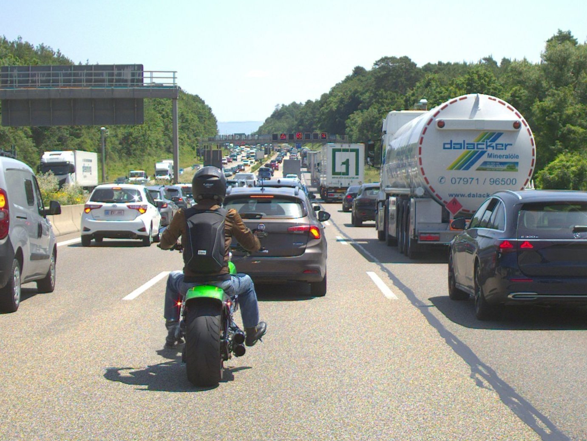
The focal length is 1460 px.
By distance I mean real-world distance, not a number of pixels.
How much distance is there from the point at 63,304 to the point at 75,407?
830cm

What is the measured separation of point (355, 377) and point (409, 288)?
10.0m

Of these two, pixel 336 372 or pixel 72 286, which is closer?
pixel 336 372

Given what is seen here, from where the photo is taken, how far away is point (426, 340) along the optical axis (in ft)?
47.4

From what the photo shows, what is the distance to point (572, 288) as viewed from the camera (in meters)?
15.2

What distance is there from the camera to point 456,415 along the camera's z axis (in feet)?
32.1

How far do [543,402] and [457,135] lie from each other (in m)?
18.6

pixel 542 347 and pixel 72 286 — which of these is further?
pixel 72 286

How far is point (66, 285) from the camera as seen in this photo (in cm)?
2172

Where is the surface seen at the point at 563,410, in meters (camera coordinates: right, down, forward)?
(1.86, 1.30, 10.01)

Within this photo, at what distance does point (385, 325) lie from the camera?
52.1 ft

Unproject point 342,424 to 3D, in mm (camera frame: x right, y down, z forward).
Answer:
(315, 1308, 9414)

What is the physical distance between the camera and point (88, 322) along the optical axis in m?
16.0

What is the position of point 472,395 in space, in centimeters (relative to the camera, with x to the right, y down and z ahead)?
(133, 129, 1082)

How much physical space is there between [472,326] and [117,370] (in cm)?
521

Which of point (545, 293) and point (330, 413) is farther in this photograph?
point (545, 293)

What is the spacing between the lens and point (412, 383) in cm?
1137

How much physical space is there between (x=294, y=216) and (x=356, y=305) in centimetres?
144

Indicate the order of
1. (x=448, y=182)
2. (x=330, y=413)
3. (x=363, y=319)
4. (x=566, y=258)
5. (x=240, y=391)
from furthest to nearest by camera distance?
1. (x=448, y=182)
2. (x=363, y=319)
3. (x=566, y=258)
4. (x=240, y=391)
5. (x=330, y=413)

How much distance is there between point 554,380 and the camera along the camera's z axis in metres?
11.6

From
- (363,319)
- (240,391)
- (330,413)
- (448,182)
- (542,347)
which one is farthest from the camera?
(448,182)

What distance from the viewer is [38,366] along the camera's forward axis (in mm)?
12307

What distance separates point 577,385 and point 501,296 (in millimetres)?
4544
